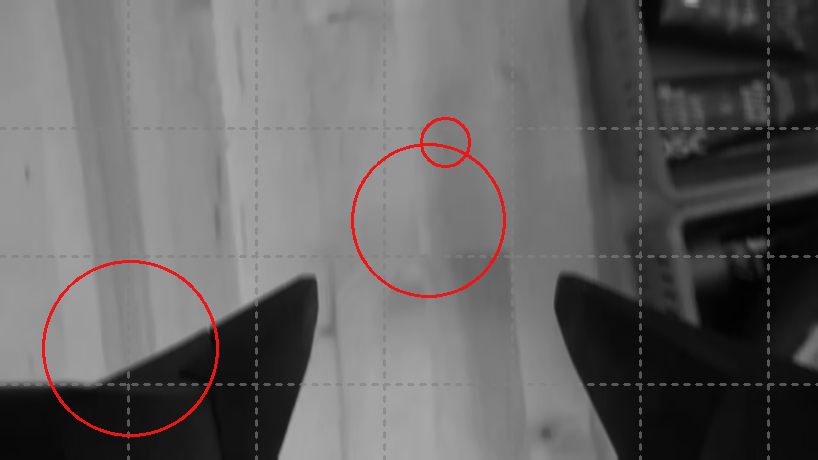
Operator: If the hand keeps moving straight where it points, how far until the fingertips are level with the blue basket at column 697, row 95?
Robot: 10.2cm in the pointing direction.
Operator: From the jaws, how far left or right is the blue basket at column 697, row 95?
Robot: That's 12.1cm right.
